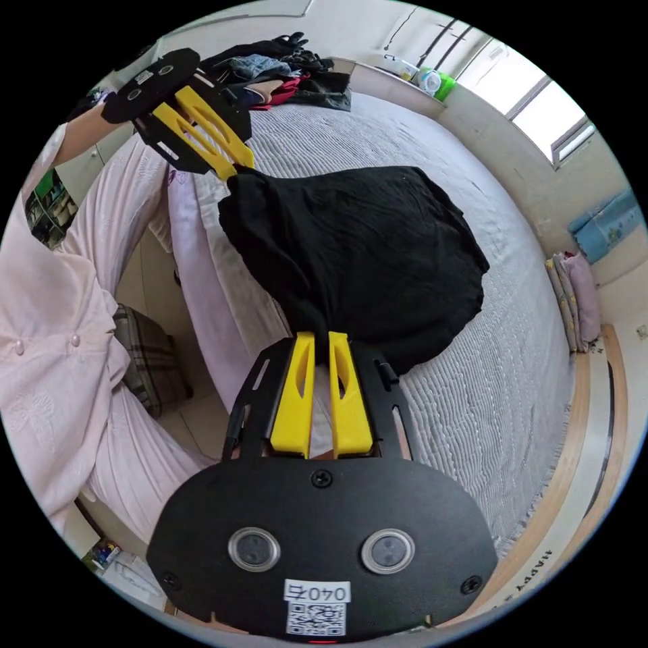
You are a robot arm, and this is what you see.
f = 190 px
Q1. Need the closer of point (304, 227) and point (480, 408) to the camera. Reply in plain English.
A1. When point (304, 227) and point (480, 408) are compared by distance to the camera, the closer is point (304, 227).

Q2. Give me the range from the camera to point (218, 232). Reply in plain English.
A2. From the viewpoint of this photo, point (218, 232) is 7.7 in away.

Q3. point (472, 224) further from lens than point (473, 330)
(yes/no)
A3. Yes

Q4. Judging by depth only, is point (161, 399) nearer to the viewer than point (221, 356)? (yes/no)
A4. No

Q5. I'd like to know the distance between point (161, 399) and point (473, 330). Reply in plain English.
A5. A string stretched from point (161, 399) to point (473, 330) would measure 26.9 in.

